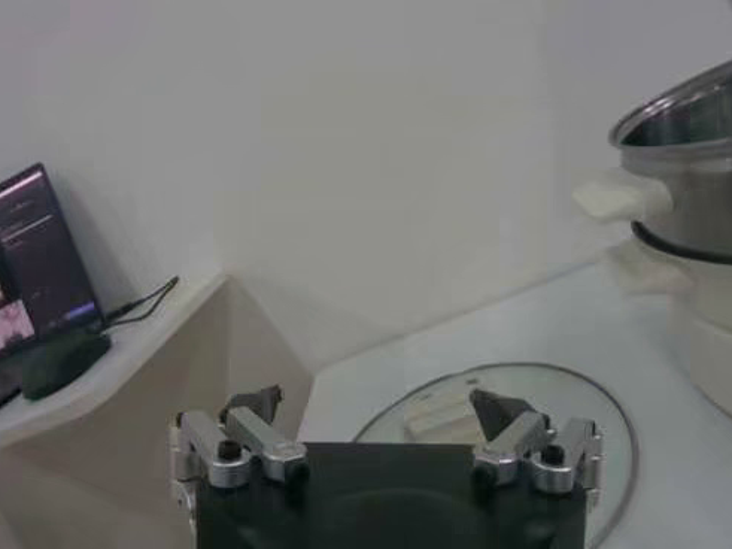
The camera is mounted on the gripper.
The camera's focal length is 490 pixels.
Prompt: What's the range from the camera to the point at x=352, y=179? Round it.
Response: About 68 cm.

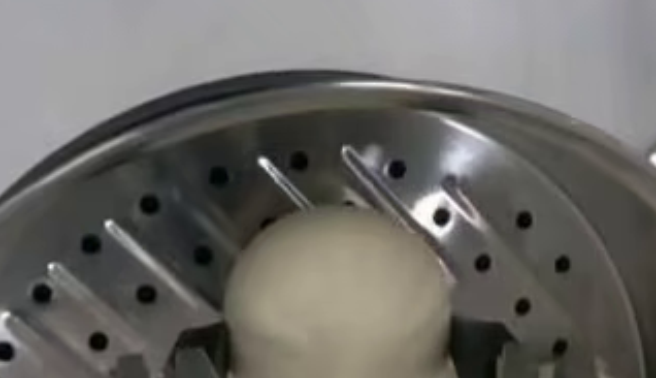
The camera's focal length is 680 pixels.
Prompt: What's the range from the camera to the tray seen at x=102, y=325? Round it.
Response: About 23 cm.

